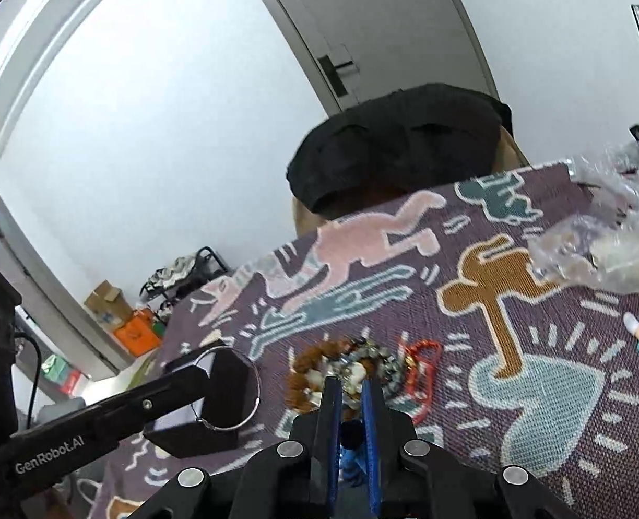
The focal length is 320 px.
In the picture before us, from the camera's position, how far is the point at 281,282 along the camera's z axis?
518 mm

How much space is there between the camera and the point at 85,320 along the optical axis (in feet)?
7.180

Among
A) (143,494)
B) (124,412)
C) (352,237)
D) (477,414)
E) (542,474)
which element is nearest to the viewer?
(124,412)

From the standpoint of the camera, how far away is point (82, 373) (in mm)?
2721

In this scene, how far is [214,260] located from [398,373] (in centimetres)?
188.2

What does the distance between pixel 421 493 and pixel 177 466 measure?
1.183 ft

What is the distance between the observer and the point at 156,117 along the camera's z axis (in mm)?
1567

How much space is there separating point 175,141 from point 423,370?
184.9 centimetres

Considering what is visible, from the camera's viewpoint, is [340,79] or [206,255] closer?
[340,79]

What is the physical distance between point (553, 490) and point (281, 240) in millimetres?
1892

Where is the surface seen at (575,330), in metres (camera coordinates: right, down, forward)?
(0.213, 0.052, 0.202)

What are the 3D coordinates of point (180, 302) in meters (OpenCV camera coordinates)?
(-0.291, 0.082, 0.624)

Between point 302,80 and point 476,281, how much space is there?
150.2 cm

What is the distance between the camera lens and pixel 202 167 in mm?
1727

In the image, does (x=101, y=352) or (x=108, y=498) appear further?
(x=101, y=352)

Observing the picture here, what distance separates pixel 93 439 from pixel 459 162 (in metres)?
0.621

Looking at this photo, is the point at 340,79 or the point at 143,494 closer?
the point at 143,494

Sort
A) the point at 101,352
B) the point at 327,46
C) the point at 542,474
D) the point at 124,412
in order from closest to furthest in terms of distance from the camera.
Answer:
the point at 124,412 → the point at 542,474 → the point at 327,46 → the point at 101,352

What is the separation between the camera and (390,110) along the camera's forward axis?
0.626 metres

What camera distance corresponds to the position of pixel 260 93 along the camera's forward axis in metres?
1.503

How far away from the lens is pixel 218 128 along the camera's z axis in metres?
1.608

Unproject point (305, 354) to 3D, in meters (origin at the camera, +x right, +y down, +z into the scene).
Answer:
(-0.015, 0.093, 0.308)

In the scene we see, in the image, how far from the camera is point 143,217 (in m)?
1.913
